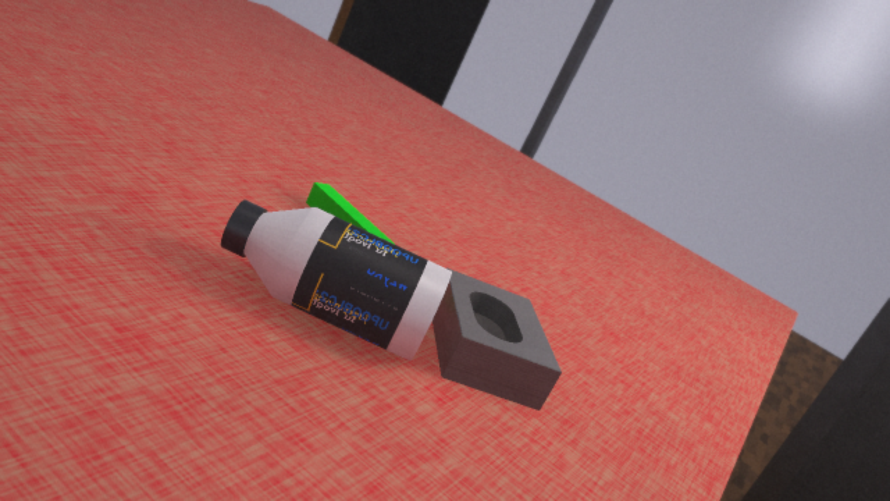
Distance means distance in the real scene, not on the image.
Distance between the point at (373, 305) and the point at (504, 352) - 0.082 meters
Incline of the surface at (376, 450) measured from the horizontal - 0 degrees
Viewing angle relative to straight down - 71 degrees
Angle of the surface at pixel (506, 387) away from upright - 0 degrees
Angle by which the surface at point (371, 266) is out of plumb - 46 degrees
